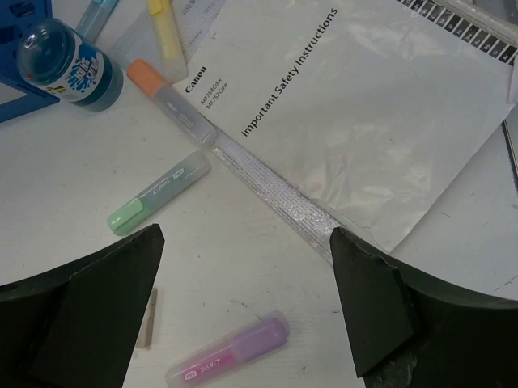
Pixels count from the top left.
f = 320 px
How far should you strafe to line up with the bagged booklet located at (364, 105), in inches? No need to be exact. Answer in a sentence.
The left-right offset of the bagged booklet located at (364, 105) with respect to the end effector is 4 in to the right.
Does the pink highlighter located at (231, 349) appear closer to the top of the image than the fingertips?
No.
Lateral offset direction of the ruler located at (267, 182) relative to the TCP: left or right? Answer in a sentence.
To reach the ruler located at (267, 182), the hand has to go right.
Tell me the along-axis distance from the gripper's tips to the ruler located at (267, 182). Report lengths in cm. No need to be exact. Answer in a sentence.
In the pointing direction, the distance still to close between the jaws and the ruler located at (267, 182) is 11 cm.
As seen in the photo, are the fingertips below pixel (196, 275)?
No.
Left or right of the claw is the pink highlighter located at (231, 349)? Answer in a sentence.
To reach the pink highlighter located at (231, 349), the hand has to go left.
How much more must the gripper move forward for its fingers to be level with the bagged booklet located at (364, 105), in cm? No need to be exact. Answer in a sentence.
The axial distance from the jaws to the bagged booklet located at (364, 105) is 15 cm.
